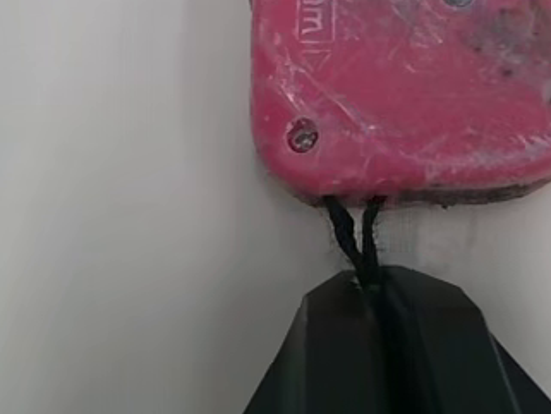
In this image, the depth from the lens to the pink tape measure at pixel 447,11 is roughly 10 cm.
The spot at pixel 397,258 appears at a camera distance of 11 cm.
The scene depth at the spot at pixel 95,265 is 11 cm.
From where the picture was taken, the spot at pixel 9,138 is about 12 cm away.
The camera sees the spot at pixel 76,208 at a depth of 12 cm.
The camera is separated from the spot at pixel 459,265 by 11 cm.
